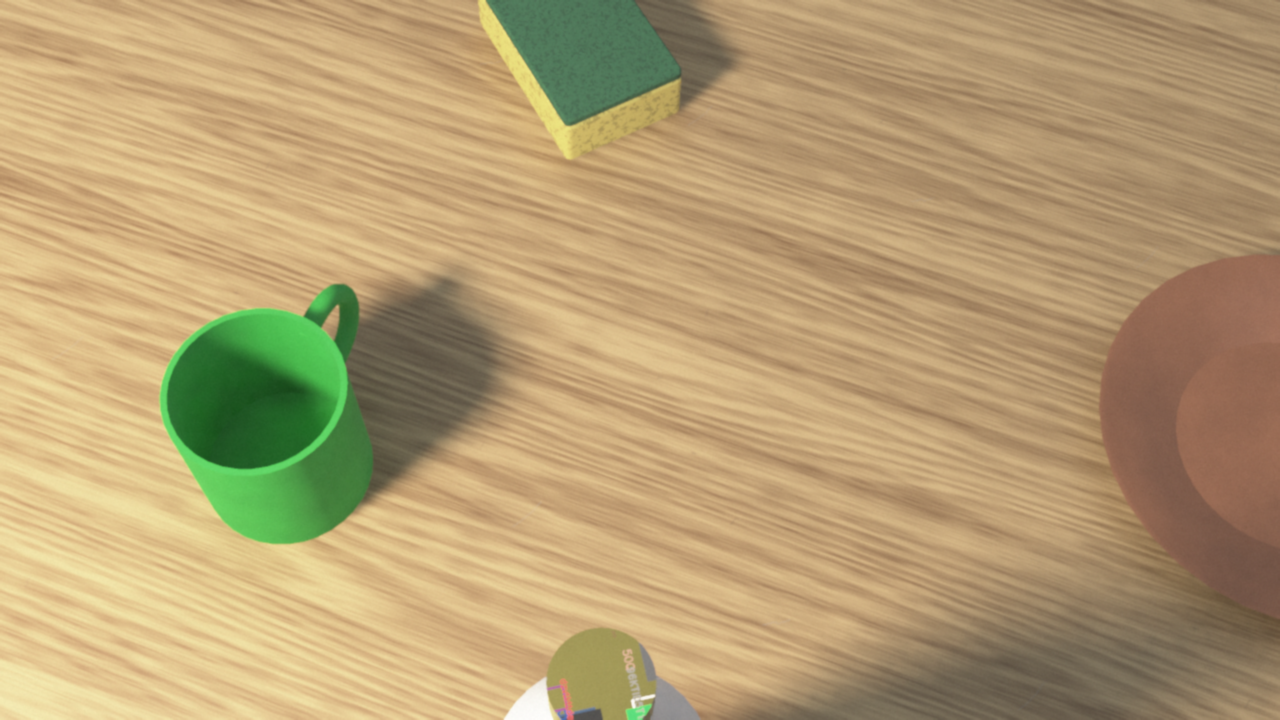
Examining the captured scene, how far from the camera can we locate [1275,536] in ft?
2.511

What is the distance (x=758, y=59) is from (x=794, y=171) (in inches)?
3.06

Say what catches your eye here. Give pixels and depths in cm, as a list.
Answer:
- mug (270,415): 78.4 cm

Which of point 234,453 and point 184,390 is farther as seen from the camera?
point 234,453

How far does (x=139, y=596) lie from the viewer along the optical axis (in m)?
0.745

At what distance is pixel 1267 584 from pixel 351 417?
0.437 m

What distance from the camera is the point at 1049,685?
73.4 cm

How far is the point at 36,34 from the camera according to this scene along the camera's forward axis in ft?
2.925

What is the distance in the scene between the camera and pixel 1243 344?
0.812 m

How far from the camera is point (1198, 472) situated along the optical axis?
2.558 feet

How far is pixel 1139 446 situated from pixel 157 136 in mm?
545

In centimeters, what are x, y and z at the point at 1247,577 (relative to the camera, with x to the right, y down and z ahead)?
(28.8, 10.3, 74.4)

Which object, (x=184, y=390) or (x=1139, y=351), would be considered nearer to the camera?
(x=184, y=390)

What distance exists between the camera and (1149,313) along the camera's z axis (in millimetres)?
803

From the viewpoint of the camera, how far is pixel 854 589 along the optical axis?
753 mm

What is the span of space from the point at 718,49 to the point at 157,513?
1.309ft

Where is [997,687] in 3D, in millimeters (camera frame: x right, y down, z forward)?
(167, 153, 733)
